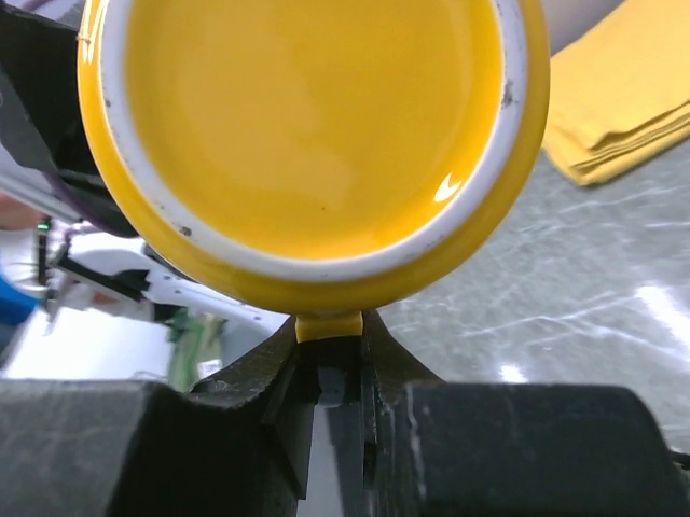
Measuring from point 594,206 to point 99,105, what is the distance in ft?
1.847

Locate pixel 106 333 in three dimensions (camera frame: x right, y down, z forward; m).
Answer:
(-1.229, 0.384, 2.083)

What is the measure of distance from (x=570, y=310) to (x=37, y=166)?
0.494 meters

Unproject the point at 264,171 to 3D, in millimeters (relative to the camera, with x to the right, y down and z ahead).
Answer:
(-16, -15, 75)

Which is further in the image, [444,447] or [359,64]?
[359,64]

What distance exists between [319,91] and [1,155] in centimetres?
64.1

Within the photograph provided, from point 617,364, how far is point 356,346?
419 mm

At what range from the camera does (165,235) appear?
69mm

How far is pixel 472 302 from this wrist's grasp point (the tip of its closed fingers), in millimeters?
456

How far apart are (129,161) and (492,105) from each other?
0.061 metres

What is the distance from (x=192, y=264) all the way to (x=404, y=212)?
3.8cm

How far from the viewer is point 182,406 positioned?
0.033 m

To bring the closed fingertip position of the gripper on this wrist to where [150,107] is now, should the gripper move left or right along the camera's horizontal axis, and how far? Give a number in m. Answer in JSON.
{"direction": "left", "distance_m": 0.028}

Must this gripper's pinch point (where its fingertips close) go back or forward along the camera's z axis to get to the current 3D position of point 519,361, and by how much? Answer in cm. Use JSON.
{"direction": "forward", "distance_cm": 34.0}

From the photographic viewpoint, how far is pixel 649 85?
50.6 cm

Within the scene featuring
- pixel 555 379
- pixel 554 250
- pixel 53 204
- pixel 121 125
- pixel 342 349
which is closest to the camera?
pixel 121 125

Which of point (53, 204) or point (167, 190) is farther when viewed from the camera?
point (53, 204)

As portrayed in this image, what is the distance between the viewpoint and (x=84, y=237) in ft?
1.515

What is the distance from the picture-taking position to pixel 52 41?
0.553ft

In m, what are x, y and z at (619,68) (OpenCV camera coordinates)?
(0.351, -0.248, 0.552)

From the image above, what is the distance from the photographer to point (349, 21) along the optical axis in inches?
3.04

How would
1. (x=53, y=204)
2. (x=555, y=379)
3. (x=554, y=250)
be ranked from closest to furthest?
1. (x=555, y=379)
2. (x=554, y=250)
3. (x=53, y=204)

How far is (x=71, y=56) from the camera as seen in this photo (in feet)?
0.602

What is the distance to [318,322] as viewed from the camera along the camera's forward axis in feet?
0.320

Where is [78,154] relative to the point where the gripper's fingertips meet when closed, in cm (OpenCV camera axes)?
(-12.9, -6.8, 5.5)

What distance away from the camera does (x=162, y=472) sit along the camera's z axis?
0.101 ft
